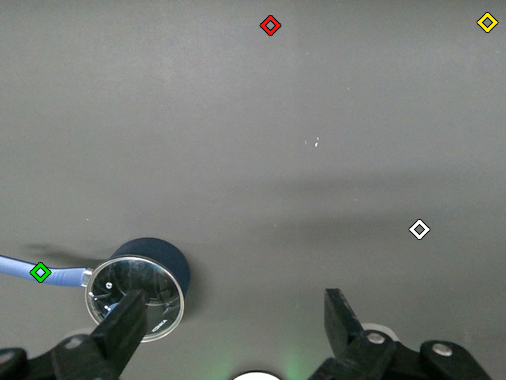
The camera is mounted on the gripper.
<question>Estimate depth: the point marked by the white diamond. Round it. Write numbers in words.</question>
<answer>Fifty-eight centimetres.</answer>
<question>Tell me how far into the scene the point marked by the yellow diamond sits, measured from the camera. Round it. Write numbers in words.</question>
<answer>Forty-eight centimetres.</answer>
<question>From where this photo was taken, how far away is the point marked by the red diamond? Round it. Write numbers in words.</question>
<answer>Forty-eight centimetres.</answer>
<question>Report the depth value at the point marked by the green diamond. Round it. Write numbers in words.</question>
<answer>Fifty-one centimetres.</answer>
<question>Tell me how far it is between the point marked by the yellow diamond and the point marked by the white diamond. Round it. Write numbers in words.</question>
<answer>Thirty-five centimetres.</answer>
